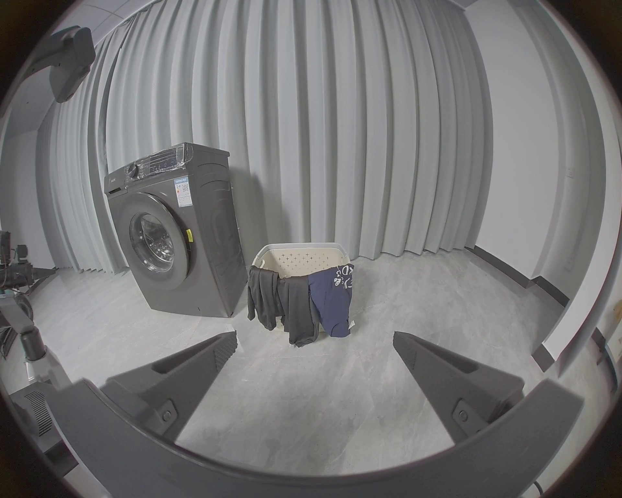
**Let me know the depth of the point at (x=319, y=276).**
581 millimeters.

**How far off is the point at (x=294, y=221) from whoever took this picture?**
1180 millimeters.

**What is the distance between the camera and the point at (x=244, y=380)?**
519 millimeters.

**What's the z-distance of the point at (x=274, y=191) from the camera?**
1104 millimeters.

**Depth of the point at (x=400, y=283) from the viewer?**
1047 millimeters.

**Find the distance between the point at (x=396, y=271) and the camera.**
1178 millimeters.

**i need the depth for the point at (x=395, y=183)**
1150 millimeters.

